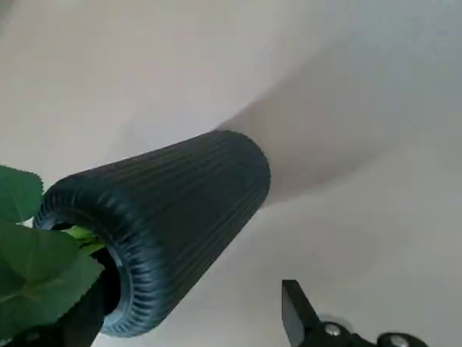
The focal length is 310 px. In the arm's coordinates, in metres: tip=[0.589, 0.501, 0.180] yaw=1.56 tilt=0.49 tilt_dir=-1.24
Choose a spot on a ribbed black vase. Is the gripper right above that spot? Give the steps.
Ribbed black vase: at (166, 209)
Spot straight below the gripper: (194, 282)
Offset right in the image ≈ -0.015 m
Offset up in the image ≈ 0.038 m
Image right, in the arm's axes = (cos(yaw), sin(yaw)) = (cos(1.56), sin(1.56)) = (0.011, 1.000)
Image up, in the arm's axes = (-sin(yaw), cos(yaw)) = (-1.000, 0.011)
Move = offset right * image right + offset up * image up = -0.015 * (0.011, 1.000) + 0.038 * (-1.000, 0.011) = (-0.038, -0.015) m
New position = tip + move = (0.589, 0.501) + (-0.038, -0.015) = (0.551, 0.486) m
Distance to move = sqrt((-0.038)^2 + (-0.015)^2) = 0.041 m
Lined up (within 0.02 m)? 0.041 >= 0.02, so no
